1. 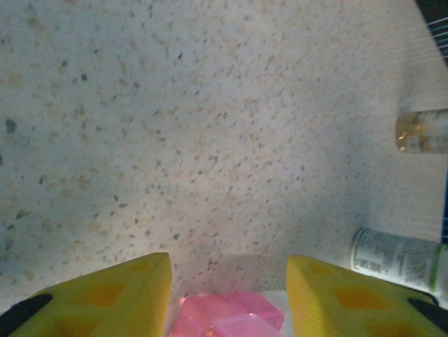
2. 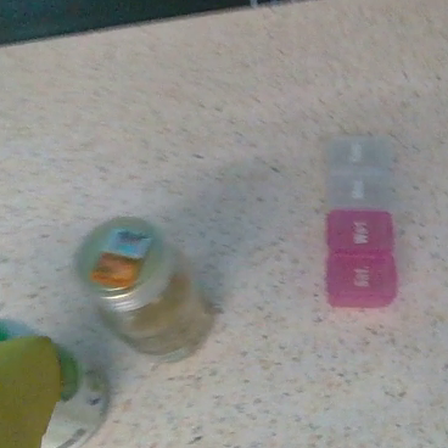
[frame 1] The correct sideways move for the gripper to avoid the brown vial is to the left.
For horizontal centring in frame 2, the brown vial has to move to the right.
